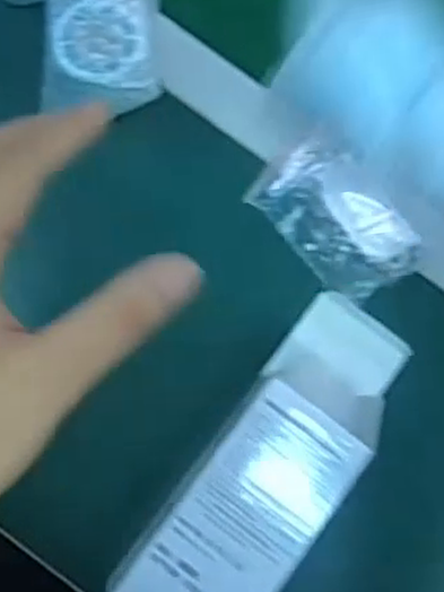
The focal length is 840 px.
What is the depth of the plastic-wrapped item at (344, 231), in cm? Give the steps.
Opposite edges: (280, 156), (396, 282)
Real size: about 11.4 cm
Apparent size = sqrt((396 - 280)^2 + (282 - 156)^2) = 171 px
Depth = focal length * real size / apparent size = 840 * 11.4 / 171 = 56.0 cm
